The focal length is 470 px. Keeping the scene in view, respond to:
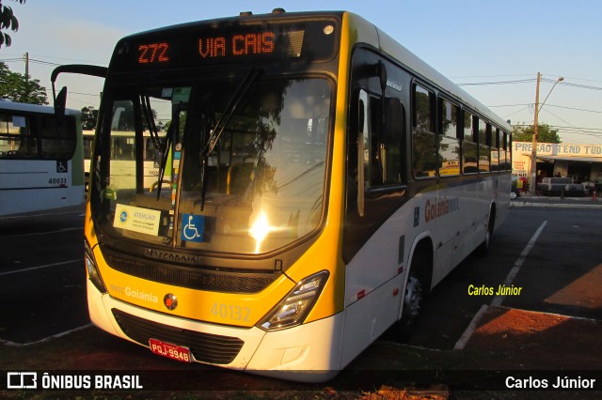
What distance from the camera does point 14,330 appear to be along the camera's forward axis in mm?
4973

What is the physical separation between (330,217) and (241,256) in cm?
69

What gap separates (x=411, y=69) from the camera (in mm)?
4848

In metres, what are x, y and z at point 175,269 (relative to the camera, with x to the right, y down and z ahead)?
(-0.94, 0.52, 3.48)

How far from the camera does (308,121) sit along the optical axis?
11.2 feet

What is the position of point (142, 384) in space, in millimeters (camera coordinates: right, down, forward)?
(-1257, 1466, 3705)

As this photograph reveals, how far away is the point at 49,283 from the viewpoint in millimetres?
6953

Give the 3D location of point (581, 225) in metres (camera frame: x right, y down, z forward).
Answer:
(10.15, 0.94, 16.89)

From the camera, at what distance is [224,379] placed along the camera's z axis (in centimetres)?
383

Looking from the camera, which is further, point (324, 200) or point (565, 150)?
point (565, 150)

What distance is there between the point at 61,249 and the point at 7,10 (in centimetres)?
680

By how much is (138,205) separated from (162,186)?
1.03 ft

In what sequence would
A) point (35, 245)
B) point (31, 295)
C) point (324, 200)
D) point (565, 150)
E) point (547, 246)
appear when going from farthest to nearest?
1. point (565, 150)
2. point (547, 246)
3. point (35, 245)
4. point (31, 295)
5. point (324, 200)

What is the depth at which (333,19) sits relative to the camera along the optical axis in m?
3.42

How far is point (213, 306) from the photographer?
131 inches

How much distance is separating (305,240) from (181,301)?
3.45 ft

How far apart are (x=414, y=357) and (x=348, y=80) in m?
2.64

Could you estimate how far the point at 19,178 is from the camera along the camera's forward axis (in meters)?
11.5

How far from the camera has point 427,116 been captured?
5.42 m

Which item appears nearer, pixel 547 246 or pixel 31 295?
pixel 31 295

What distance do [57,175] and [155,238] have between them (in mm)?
10264

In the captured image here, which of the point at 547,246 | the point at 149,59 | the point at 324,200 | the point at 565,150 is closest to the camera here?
the point at 324,200

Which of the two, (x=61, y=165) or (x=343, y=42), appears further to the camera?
(x=61, y=165)
